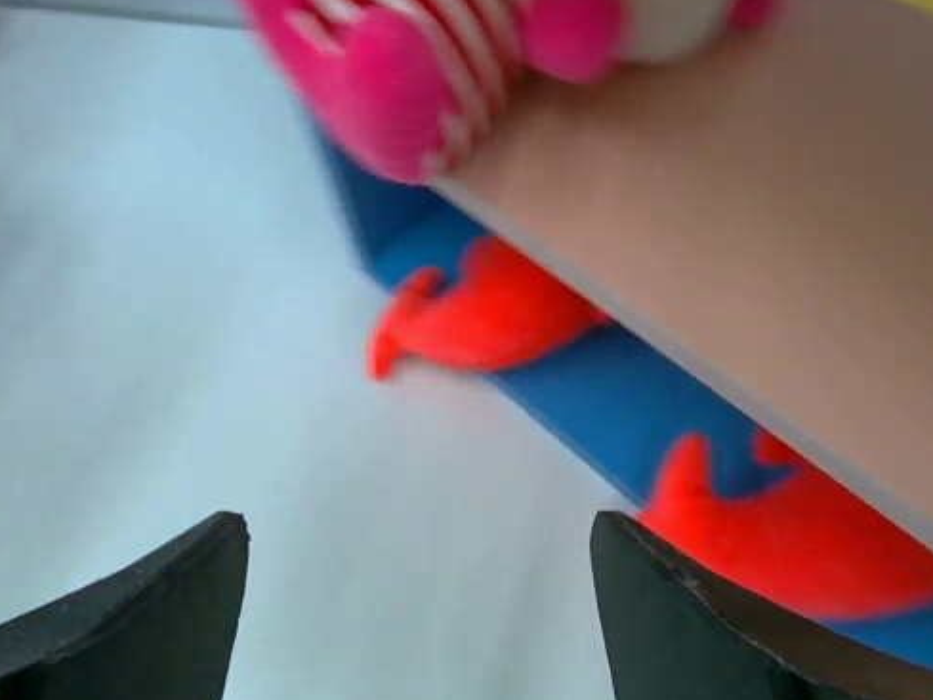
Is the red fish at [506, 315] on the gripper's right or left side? Right
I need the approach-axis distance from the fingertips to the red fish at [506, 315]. ~0.182 m
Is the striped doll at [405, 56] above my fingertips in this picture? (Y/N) Y
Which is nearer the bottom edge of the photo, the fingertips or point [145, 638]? Point [145, 638]
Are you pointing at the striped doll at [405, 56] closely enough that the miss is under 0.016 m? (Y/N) N
